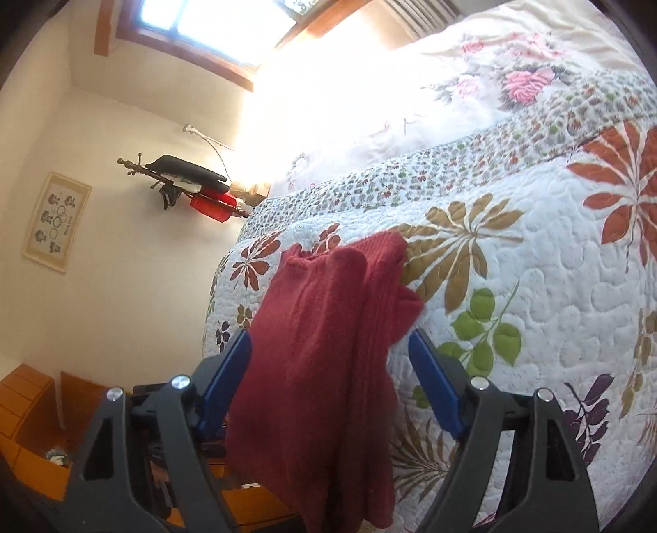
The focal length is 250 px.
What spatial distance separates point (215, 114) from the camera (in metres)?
2.007

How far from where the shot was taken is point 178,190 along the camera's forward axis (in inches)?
75.78

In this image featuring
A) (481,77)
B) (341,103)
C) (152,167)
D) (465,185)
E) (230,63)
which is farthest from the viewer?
(152,167)

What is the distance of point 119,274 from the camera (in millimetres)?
1754

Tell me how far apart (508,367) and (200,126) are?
119.17 inches

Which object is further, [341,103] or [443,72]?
[341,103]

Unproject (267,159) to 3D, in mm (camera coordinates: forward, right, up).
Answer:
(2567, -697, 1223)

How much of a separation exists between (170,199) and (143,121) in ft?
3.617

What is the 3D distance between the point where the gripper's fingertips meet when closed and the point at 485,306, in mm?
136

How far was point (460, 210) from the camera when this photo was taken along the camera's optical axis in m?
0.249

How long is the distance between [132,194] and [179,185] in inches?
24.35

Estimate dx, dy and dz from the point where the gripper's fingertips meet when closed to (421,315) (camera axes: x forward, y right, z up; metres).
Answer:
(0.088, 0.082, -0.006)

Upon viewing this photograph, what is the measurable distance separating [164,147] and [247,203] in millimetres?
1178

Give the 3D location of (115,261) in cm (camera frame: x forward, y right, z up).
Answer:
(173.0, -202.6, 6.5)

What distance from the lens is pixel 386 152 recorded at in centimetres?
67.7

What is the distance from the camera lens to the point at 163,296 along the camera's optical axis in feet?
6.663

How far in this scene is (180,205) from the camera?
85.35 inches

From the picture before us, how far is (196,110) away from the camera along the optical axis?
1.931 meters

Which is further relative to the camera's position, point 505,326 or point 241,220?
point 241,220

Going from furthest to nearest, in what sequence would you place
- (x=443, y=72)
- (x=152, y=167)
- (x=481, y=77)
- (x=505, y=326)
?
(x=152, y=167) → (x=443, y=72) → (x=481, y=77) → (x=505, y=326)

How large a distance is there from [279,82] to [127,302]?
237.5 cm

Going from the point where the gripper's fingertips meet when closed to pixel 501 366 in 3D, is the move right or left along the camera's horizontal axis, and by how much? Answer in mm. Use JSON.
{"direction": "right", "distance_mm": 131}

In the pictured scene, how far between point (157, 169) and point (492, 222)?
2409 mm

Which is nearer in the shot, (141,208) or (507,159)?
(507,159)

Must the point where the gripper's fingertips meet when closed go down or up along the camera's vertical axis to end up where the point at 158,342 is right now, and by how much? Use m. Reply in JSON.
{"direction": "down", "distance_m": 0.674}

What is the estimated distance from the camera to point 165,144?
2.011 metres

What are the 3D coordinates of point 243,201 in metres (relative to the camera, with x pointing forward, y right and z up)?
(2.418, -0.891, 0.695)
